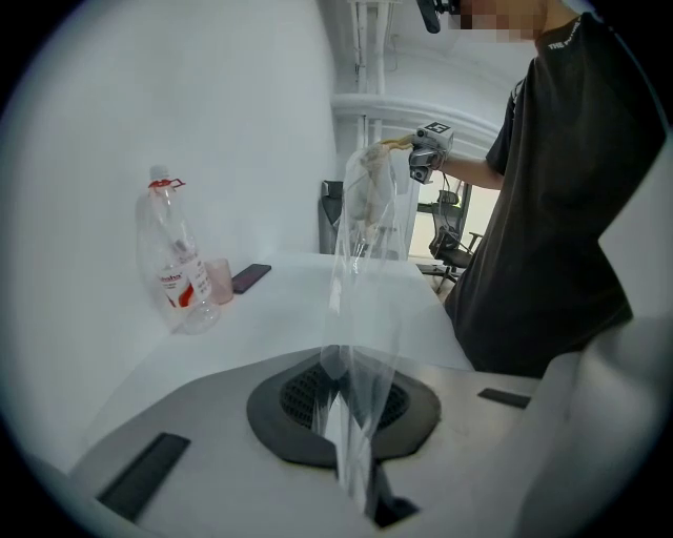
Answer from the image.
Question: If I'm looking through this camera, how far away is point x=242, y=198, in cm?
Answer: Roughly 42.6 cm.

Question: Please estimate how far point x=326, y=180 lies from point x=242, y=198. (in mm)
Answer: Roughly 1281 mm.

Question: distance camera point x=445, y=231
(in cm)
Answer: 180.4 cm or so.

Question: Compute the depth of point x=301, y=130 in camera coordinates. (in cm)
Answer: Roughly 74.1 cm from the viewpoint.

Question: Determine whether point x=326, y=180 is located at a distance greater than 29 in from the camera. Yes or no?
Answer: yes

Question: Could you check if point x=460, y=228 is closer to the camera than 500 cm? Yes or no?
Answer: yes

